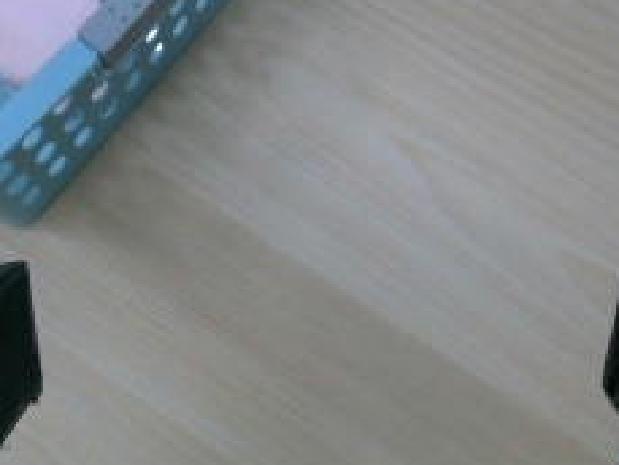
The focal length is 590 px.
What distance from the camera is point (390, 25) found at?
0.891 ft

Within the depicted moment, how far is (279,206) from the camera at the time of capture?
24.7cm

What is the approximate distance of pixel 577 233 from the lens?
260 mm

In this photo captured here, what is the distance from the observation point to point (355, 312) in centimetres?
24.1

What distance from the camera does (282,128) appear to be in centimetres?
25.4

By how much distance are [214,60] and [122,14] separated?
9.1cm

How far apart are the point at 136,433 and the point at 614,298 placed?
0.672 feet

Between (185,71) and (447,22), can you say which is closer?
(185,71)

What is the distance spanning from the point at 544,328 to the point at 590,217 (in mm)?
54

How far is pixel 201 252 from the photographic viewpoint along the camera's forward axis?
239 millimetres

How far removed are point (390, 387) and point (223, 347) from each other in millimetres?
69

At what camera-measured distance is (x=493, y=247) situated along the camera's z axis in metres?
0.254

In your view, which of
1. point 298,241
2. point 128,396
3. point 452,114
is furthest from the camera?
point 452,114

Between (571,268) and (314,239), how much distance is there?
4.34 inches

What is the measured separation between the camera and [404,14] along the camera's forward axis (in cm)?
27.4

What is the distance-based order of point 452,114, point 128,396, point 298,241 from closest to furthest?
point 128,396 < point 298,241 < point 452,114

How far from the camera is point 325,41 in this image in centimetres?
26.6

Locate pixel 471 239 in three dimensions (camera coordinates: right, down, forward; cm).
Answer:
(6.8, 0.3, 25.4)

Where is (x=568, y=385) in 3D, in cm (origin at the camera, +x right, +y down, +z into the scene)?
(10.5, 6.3, 24.6)

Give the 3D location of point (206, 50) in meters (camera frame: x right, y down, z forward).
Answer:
(-0.046, -0.080, 0.258)

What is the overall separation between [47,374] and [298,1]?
0.193 metres

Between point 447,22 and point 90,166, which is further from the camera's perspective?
point 447,22

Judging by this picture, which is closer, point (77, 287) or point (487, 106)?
point (77, 287)
